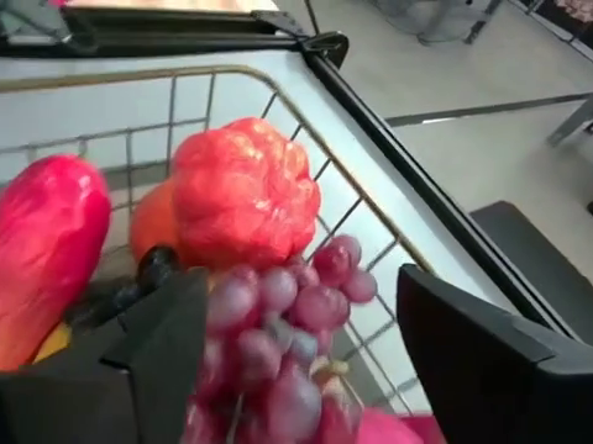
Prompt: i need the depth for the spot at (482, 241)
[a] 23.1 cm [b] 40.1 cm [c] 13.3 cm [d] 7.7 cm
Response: b

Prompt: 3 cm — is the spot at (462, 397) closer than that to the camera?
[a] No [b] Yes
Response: a

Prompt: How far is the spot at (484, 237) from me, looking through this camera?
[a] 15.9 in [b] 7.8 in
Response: a

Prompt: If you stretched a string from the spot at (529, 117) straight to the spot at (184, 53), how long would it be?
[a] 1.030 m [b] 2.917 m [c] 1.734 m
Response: b

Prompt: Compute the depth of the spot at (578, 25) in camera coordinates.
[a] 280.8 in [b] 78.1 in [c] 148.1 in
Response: c

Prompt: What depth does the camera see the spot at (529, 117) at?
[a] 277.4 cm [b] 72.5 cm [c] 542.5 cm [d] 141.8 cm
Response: a

